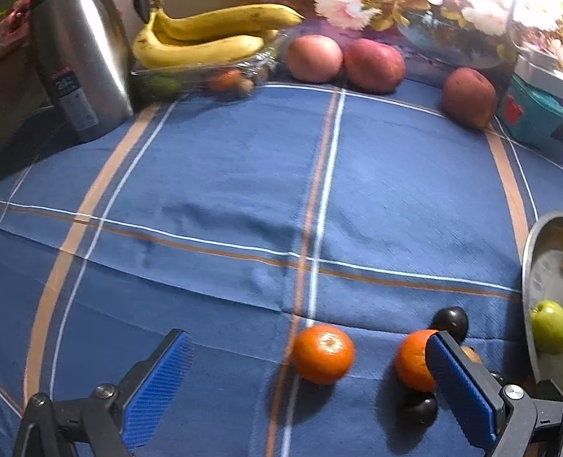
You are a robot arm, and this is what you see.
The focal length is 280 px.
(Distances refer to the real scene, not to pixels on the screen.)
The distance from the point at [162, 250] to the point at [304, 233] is 113 millimeters.
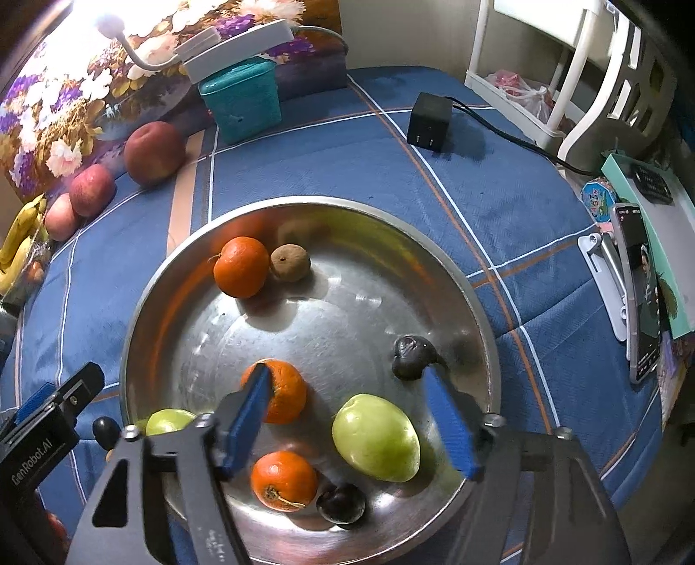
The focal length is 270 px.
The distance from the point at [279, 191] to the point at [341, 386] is 164 millimeters.
